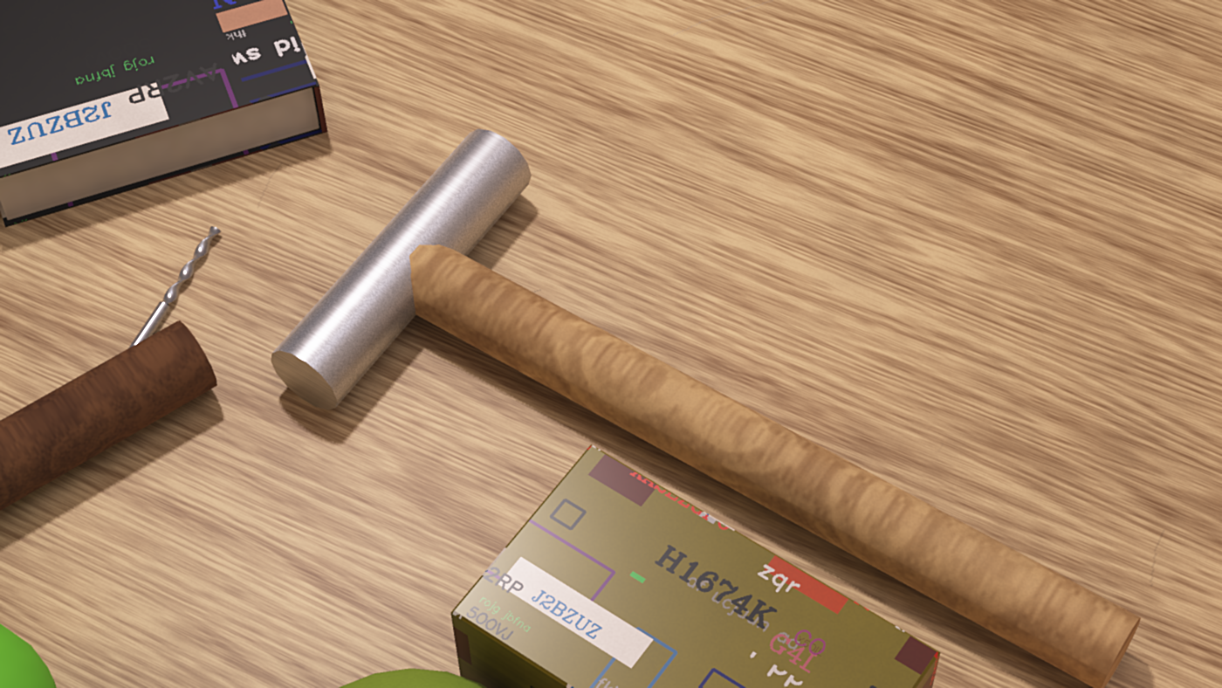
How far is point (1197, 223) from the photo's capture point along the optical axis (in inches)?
30.50

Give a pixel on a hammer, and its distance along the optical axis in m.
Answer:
[673,413], 0.705 m

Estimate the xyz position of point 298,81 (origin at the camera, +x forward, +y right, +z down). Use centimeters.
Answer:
(78.2, -10.9, -9.1)

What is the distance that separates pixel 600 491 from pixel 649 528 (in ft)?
0.060

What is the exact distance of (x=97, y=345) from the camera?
0.752m

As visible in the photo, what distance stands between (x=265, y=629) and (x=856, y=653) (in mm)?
194

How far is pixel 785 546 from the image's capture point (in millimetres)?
704

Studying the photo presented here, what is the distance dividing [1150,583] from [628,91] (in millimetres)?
259

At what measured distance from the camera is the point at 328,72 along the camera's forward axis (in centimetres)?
81.9

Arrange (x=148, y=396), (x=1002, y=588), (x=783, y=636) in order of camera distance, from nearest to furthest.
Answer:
(x=783, y=636)
(x=1002, y=588)
(x=148, y=396)

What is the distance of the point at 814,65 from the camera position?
2.684ft

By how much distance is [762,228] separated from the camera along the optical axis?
0.776m

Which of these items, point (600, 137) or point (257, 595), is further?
point (600, 137)

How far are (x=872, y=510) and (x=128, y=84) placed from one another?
0.301m

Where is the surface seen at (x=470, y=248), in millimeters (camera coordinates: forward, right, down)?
(760, -47, -32)

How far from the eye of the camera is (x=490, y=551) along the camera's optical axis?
705 mm

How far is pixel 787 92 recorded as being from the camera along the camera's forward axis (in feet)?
2.660

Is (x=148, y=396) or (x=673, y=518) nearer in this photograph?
(x=673, y=518)
